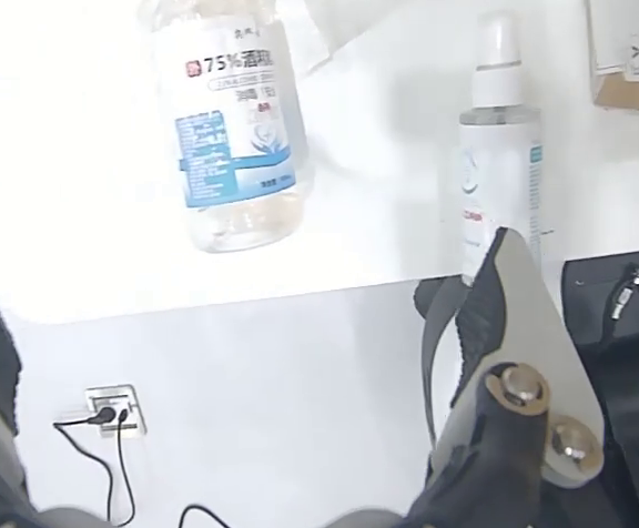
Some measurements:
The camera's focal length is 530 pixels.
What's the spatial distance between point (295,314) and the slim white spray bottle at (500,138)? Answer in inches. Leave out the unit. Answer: 30.3
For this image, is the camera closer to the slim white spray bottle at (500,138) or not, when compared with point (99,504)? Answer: yes
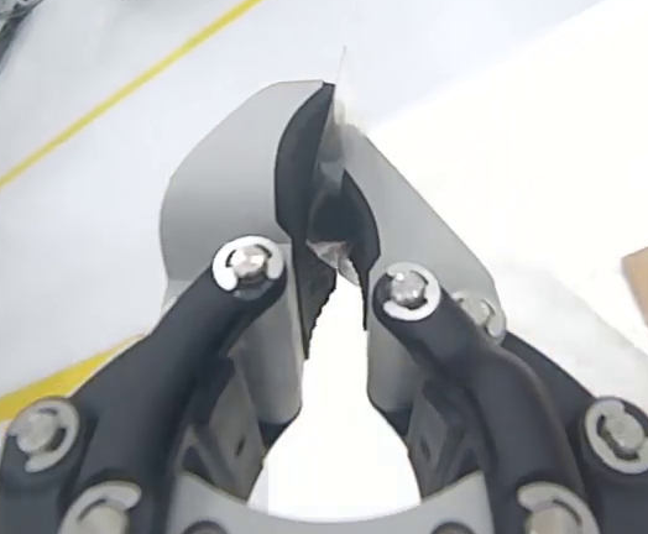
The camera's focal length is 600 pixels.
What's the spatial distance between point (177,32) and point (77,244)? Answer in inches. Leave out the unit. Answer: 42.4
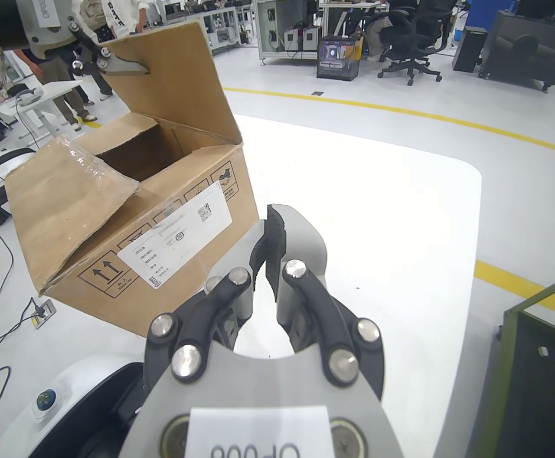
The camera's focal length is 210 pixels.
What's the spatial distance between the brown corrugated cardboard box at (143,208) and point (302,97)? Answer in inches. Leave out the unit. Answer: 97.7
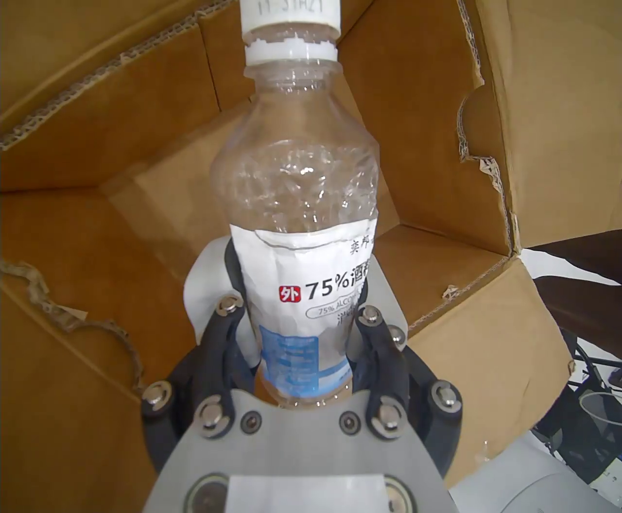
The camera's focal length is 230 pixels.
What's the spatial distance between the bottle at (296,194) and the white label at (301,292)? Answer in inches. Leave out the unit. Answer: 1.4
